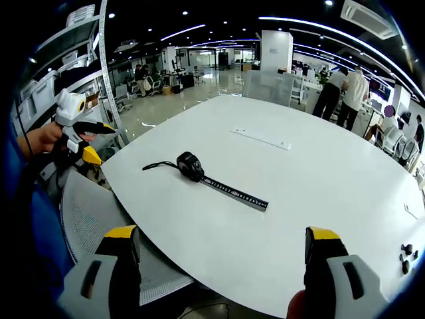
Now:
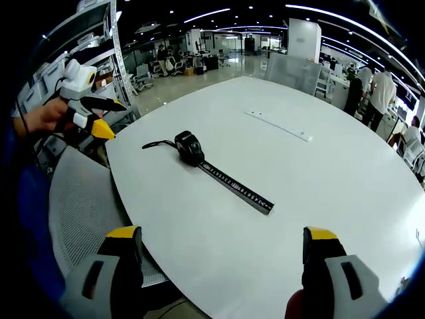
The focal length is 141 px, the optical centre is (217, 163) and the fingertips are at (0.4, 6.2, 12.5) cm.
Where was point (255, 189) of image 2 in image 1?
[250, 193]
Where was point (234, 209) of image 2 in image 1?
[235, 212]
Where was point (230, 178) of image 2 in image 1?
[230, 187]
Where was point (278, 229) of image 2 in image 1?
[275, 222]
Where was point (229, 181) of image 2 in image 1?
[229, 190]
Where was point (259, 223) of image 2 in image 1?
[258, 221]
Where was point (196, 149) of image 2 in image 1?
[197, 167]
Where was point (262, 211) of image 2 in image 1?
[260, 209]
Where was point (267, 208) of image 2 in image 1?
[264, 206]
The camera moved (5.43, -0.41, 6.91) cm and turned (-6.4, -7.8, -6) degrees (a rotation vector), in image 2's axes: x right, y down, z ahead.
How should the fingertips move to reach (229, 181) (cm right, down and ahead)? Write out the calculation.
In image 1: (229, 190)
Lens distortion: small
Without the rotation = (229, 190) rotated by (6.4, 7.8, 6) degrees = (246, 176)
Disparity in x = 246 - 229 = 17 px
Pixels from centre = 246 - 217 = 29 px
Depth = (focal length * move right - pixels from centre * move ahead) / disparity = (141 * 5.43 - 29 * 6.91) / 17 = (765.63 - 200.39) / 17 = 565.24 / 17 = 33.2 cm
Right of the camera = (x - centre x) * depth / focal length = (229 - 217) * 33.2 / 141 = 2.8 cm
Down from the camera = (y - centre y) * depth / focal length = (181 - 163) * 33.2 / 141 = 4.2 cm
From the fingertips = (right, down, depth) - fingertips = (2.8, 4.2, 33.2) - (0.4, 6.2, 12.5) = (2.4, -2.0, 20.7) cm
If I closed now, would that point be between the fingertips? no
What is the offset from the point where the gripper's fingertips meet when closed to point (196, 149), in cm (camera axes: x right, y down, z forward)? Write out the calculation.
In image 1: (197, 167)
Lens distortion: small
Without the rotation = (197, 167) rotated by (6.4, 7.8, 6) degrees = (217, 150)
Disparity in x = 217 - 196 = 21 px
Pixels from centre = 217 - 217 = 0 px
Depth = (focal length * move right - pixels from centre * move ahead) / disparity = (141 * 5.43 - 0 * 6.91) / 21 = (765.63 - 0) / 21 = 765.63 / 21 = 36.5 cm
Right of the camera: about -5.7 cm
Down from the camera: about -3.5 cm
From the fingertips = (right, down, depth) - fingertips = (-5.7, -3.5, 36.5) - (0.4, 6.2, 12.5) = (-6.1, -9.7, 24.0) cm
If I closed now, would that point be between the fingertips? no
